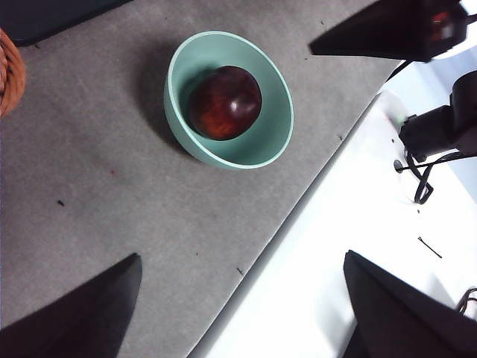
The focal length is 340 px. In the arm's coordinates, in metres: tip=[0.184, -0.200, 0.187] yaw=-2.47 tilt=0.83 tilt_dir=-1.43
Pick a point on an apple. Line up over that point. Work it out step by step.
Apple: pixel (224, 107)
Spot straight below the gripper: (140, 280)
Gap right in the picture ≈ 0.043 m
Gap up in the picture ≈ 0.137 m
Picture right, in the arm's axes = (cos(yaw), sin(yaw)) = (cos(-2.47), sin(-2.47)) = (-0.783, -0.622)
Picture up, in the arm's axes = (-sin(yaw), cos(yaw)) = (0.622, -0.783)
Move = gap right * picture right + gap up * picture up = 0.043 * (-0.783, -0.622) + 0.137 * (0.622, -0.783) = (0.052, -0.134) m
New position = tip + move = (0.184, -0.200) + (0.052, -0.134) = (0.236, -0.334) m
Distance to move = sqrt(0.052^2 + (-0.134)^2) = 0.144 m
Lined up to begin with (within 0.02 m)? 0.144 >= 0.02, so no
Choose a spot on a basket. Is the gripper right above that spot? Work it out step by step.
Basket: pixel (12, 66)
Spot straight below the gripper: (140, 280)
Gap right in the picture ≈ -0.099 m
Gap up in the picture ≈ 0.113 m
Picture right, in the arm's axes = (cos(yaw), sin(yaw)) = (cos(-2.47), sin(-2.47)) = (-0.783, -0.622)
Picture up, in the arm's axes = (-sin(yaw), cos(yaw)) = (0.622, -0.783)
Move = gap right * picture right + gap up * picture up = -0.099 * (-0.783, -0.622) + 0.113 * (0.622, -0.783) = (0.148, -0.027) m
New position = tip + move = (0.184, -0.200) + (0.148, -0.027) = (0.332, -0.227) m
Distance to move = sqrt(0.148^2 + (-0.027)^2) = 0.150 m
Lined up (within 0.02 m)? 0.150 >= 0.02, so no
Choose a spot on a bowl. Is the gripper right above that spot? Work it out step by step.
Bowl: pixel (211, 50)
Spot straight below the gripper: (140, 280)
Gap right in the picture ≈ 0.035 m
Gap up in the picture ≈ 0.200 m
Picture right, in the arm's axes = (cos(yaw), sin(yaw)) = (cos(-2.47), sin(-2.47)) = (-0.783, -0.622)
Picture up, in the arm's axes = (-sin(yaw), cos(yaw)) = (0.622, -0.783)
Move = gap right * picture right + gap up * picture up = 0.035 * (-0.783, -0.622) + 0.200 * (0.622, -0.783) = (0.097, -0.178) m
New position = tip + move = (0.184, -0.200) + (0.097, -0.178) = (0.281, -0.378) m
Distance to move = sqrt(0.097^2 + (-0.178)^2) = 0.203 m
Lined up (within 0.02 m)? 0.203 >= 0.02, so no
